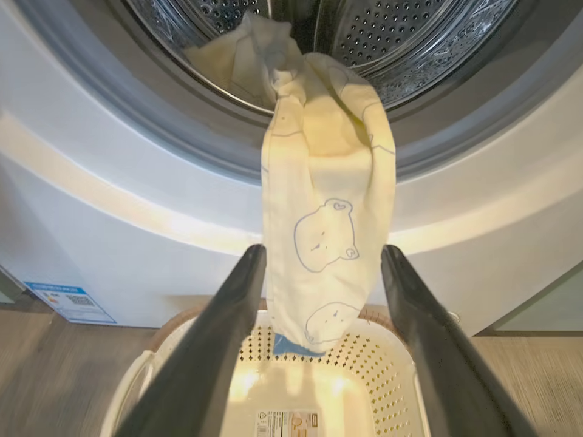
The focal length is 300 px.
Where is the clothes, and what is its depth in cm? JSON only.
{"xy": [326, 213], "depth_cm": 23.5}
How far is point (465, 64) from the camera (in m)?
0.23
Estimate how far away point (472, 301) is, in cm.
35.7
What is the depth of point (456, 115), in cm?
20.2
